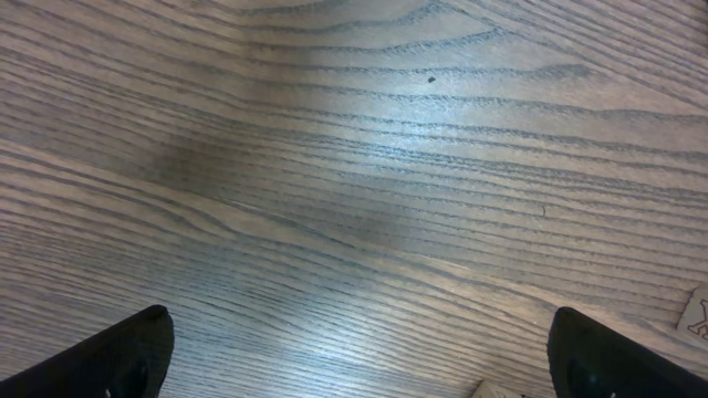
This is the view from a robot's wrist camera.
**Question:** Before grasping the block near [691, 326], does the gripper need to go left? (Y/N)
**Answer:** N.

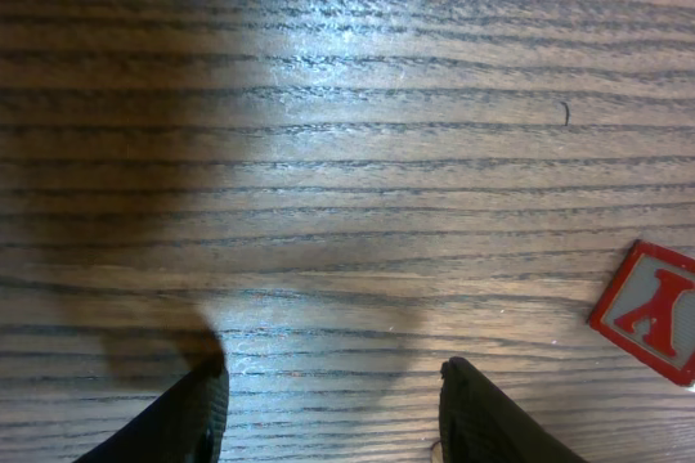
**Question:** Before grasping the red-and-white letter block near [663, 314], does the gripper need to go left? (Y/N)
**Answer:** N.

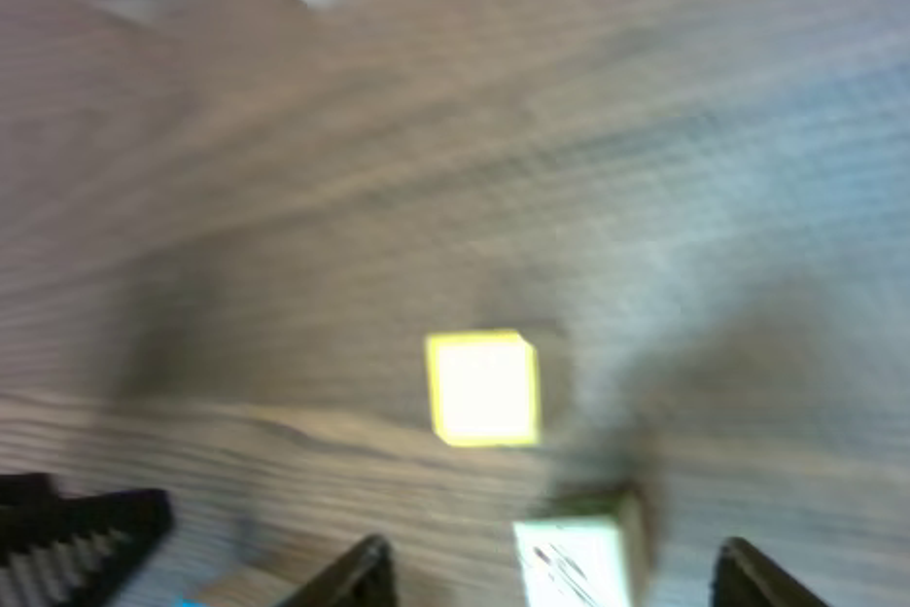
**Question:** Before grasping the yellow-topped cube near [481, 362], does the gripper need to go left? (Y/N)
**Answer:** Y.

